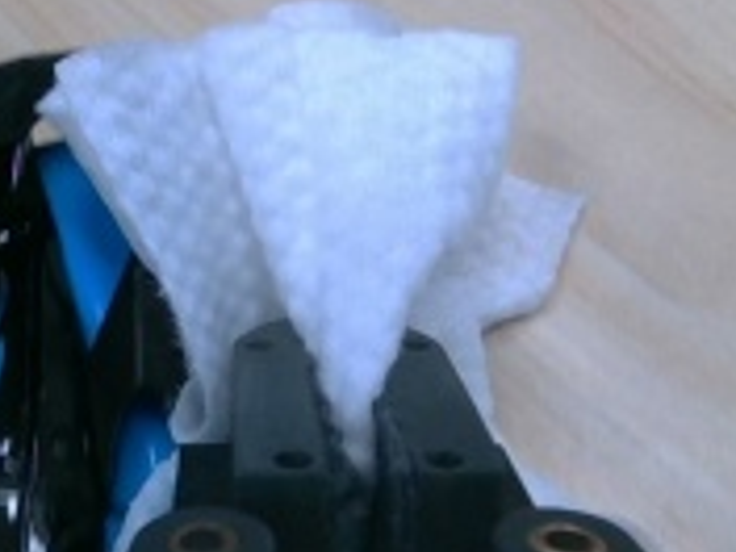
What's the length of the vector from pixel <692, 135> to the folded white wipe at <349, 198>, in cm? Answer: 6.7 centimetres
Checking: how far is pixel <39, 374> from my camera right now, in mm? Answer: 97 millimetres
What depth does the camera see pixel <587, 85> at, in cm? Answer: 14.8 centimetres
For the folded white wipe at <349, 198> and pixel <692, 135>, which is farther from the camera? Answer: pixel <692, 135>
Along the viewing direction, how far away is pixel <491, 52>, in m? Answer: 0.104 metres
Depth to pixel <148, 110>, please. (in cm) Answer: 9.6 centimetres
